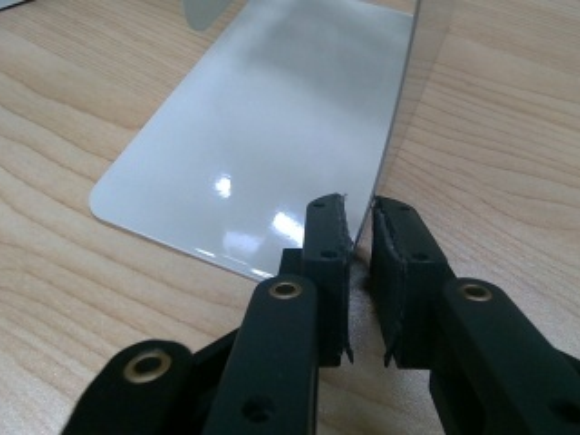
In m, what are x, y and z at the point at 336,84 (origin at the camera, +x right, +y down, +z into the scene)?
(0.018, -0.051, 0.150)

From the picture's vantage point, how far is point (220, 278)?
0.114m

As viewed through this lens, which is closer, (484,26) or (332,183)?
(332,183)

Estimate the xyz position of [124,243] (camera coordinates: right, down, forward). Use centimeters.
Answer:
(-4.9, 0.8, 12.2)

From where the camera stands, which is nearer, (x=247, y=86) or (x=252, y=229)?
(x=252, y=229)

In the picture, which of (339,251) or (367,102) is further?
(367,102)

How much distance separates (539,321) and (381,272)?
0.052 m

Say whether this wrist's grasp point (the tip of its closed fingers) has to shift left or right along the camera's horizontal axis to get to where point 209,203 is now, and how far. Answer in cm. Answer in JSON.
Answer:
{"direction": "left", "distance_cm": 4.4}

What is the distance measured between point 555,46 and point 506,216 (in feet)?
0.302

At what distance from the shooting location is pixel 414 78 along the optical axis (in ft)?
0.486

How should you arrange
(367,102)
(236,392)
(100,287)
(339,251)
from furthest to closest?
(367,102)
(100,287)
(339,251)
(236,392)

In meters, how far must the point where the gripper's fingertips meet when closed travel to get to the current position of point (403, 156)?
0.039

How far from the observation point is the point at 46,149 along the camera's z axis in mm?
144

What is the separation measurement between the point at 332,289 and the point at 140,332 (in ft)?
0.198

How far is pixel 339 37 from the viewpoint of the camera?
164 mm

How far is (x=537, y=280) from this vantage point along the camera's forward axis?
0.346 feet

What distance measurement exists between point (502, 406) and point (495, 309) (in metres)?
0.019

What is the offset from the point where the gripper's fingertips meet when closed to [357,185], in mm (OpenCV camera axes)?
(3, -17, 14)

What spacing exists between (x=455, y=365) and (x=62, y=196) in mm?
126

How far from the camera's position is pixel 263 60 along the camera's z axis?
159mm

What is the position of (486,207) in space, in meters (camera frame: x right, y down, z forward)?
(0.062, -0.003, 0.119)

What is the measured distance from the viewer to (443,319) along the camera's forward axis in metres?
0.066

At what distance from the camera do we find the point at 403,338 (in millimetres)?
74

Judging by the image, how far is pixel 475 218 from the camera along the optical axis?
0.117m

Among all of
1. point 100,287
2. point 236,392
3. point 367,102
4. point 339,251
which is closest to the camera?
point 236,392

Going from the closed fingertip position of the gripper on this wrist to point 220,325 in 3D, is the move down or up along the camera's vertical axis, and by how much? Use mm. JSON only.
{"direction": "down", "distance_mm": 22}

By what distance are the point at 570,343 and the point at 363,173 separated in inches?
2.96
